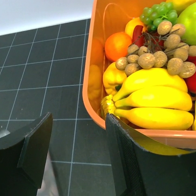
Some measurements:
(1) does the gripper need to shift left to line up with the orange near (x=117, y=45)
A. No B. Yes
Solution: A
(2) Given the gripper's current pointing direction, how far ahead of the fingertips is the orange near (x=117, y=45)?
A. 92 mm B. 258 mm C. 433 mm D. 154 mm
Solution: B
